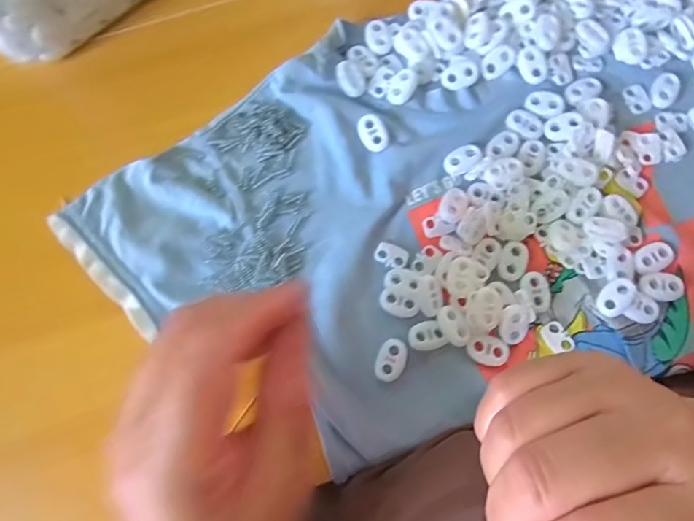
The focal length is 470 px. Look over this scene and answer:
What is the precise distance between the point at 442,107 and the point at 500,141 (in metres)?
0.041

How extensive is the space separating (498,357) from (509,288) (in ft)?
0.123

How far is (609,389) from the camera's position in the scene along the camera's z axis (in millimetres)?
139

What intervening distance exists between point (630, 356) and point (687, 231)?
7.9 centimetres

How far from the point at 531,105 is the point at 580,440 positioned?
207mm

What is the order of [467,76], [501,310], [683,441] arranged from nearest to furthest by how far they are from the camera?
[683,441] → [501,310] → [467,76]

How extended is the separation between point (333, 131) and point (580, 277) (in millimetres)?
163

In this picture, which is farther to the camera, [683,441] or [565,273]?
[565,273]

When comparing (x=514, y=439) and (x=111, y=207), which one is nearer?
(x=514, y=439)

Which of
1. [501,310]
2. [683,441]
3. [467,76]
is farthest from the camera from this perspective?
[467,76]

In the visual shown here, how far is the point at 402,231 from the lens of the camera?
0.267 m

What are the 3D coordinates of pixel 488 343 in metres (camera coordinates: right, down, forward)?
(0.075, 0.044, 0.244)

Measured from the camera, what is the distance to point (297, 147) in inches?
11.16

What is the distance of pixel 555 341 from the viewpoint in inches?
9.58

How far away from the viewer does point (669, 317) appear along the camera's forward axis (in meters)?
0.242

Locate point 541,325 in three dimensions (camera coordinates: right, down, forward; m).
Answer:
(0.106, 0.035, 0.248)

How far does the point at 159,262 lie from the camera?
269mm

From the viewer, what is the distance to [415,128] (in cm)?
27.8

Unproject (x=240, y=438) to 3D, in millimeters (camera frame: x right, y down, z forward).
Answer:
(-35, 59, 159)

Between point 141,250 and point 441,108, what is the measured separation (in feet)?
0.629

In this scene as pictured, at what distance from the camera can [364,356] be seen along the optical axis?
25.4 centimetres

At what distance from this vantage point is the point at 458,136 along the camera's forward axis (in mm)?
271

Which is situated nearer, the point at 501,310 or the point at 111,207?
the point at 501,310
